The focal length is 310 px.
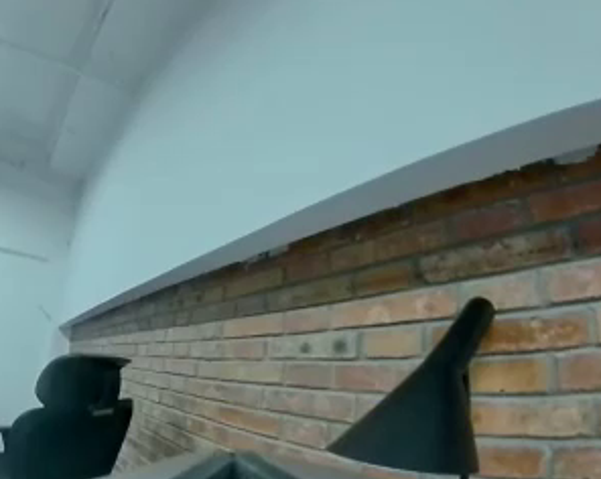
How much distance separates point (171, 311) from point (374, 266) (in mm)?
801

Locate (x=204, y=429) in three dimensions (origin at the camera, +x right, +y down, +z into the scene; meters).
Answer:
(-0.259, 0.543, 0.737)

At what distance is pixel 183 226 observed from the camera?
856 millimetres

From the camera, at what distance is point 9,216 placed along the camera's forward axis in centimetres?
231.0

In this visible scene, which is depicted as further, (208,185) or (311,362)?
(208,185)

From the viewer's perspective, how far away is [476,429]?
38.4 centimetres

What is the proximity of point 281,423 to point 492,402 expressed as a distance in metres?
0.42

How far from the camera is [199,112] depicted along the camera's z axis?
3.396 feet

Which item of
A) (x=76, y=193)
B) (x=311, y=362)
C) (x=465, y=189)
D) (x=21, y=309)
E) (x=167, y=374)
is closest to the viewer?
(x=465, y=189)

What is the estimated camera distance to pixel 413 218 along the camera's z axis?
57.2 centimetres

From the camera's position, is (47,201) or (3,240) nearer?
(3,240)

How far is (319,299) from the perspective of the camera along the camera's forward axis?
64.8cm

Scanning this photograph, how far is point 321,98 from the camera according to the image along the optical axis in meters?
0.62

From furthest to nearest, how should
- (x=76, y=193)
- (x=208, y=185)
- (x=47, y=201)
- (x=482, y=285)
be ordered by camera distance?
(x=76, y=193), (x=47, y=201), (x=208, y=185), (x=482, y=285)

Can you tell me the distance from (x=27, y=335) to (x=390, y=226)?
10.671 ft

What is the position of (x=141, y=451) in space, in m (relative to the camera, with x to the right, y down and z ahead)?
(-0.611, 0.844, 0.922)

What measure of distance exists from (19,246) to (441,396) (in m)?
3.58

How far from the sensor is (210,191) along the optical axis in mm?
810

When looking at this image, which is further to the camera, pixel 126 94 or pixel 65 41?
pixel 126 94

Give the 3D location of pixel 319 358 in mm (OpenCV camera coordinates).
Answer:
(45, 237, 596)

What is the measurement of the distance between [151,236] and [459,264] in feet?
3.12

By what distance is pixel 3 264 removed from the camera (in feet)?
6.97

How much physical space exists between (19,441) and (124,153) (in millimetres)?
1744
